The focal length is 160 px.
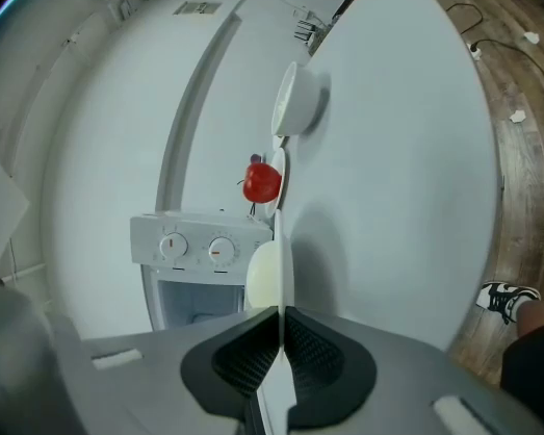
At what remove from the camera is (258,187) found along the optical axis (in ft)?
0.943

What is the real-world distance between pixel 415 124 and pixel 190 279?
35.6cm

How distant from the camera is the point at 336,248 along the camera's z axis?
0.124 metres

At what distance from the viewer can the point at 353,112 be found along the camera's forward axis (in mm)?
117

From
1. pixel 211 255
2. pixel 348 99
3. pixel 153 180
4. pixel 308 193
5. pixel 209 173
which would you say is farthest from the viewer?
pixel 209 173

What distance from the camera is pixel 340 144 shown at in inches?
5.24

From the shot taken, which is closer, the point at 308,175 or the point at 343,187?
the point at 343,187

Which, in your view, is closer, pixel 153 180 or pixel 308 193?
pixel 308 193

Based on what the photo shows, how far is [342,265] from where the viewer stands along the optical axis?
112 mm

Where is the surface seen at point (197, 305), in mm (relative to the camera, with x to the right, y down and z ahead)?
(-296, 330, 527)

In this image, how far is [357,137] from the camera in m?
0.111

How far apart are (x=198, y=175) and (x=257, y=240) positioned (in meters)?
1.285

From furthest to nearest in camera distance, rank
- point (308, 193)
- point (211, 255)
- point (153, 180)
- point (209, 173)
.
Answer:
point (209, 173), point (153, 180), point (211, 255), point (308, 193)

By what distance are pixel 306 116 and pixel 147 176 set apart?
1390 mm

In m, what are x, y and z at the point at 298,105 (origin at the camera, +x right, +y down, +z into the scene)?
(0.027, -0.130, 0.161)

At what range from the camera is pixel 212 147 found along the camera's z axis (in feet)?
4.350

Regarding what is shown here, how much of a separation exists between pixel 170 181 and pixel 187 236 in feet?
4.327

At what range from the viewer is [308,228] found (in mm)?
178

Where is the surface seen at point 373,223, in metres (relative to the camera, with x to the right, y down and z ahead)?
(0.066, 0.003, 0.089)

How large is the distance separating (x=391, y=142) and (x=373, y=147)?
15 mm

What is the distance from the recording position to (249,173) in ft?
0.955

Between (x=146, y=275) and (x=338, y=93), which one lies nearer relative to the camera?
(x=338, y=93)

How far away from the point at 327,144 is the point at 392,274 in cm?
14.2
